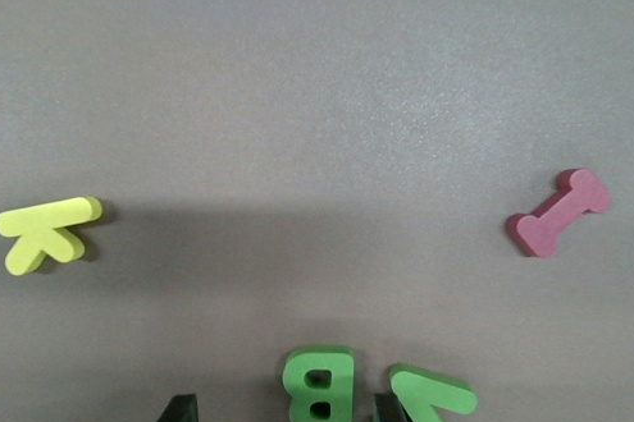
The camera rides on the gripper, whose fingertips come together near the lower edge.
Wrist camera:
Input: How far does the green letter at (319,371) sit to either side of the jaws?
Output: 12 mm to the right.
